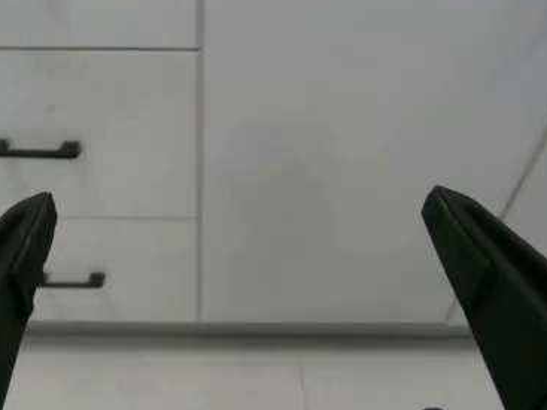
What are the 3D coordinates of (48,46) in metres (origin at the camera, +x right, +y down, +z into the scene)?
(-0.216, -0.152, 0.453)

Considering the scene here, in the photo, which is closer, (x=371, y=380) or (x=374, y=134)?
(x=374, y=134)

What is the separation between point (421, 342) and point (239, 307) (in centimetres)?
34.8

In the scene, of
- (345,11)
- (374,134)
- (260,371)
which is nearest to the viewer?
(345,11)

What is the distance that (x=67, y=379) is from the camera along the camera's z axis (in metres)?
0.698

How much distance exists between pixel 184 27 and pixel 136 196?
0.201 meters

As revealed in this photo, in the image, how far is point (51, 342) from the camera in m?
0.740

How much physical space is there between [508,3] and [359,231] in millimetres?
280

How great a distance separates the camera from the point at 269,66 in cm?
49.1

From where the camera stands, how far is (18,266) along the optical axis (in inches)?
3.71

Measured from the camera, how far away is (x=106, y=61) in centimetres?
46.8

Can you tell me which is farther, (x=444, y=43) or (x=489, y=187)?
(x=489, y=187)

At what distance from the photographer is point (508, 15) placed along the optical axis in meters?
0.494

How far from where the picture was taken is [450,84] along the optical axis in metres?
0.527

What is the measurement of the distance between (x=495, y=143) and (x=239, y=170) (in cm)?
28.4

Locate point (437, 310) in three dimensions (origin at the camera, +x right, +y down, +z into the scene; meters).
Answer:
(0.237, 0.157, 0.743)

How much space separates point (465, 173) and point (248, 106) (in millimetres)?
268

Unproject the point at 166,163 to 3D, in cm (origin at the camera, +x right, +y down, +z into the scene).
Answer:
(-12.1, -4.7, 54.1)

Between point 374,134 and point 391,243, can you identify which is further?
point 391,243

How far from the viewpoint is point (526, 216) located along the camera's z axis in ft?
2.127

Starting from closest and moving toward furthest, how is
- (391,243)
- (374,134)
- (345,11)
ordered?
1. (345,11)
2. (374,134)
3. (391,243)

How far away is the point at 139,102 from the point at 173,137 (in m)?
0.053

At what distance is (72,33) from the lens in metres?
0.450
